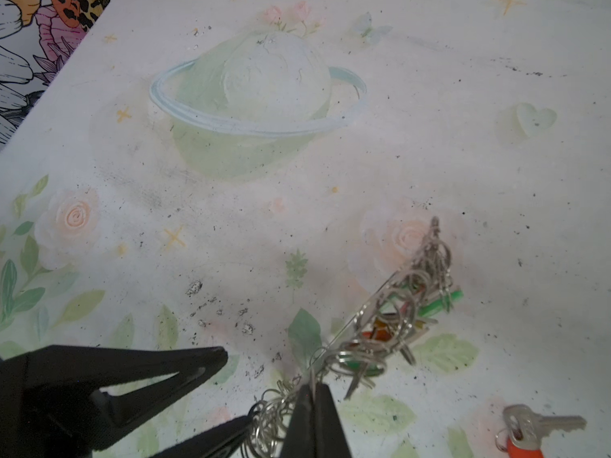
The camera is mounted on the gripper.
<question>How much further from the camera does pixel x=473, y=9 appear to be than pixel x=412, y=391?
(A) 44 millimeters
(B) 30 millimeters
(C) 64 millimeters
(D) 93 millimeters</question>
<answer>D</answer>
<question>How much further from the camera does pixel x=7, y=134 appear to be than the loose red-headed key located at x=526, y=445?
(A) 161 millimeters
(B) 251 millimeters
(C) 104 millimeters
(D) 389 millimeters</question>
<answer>B</answer>
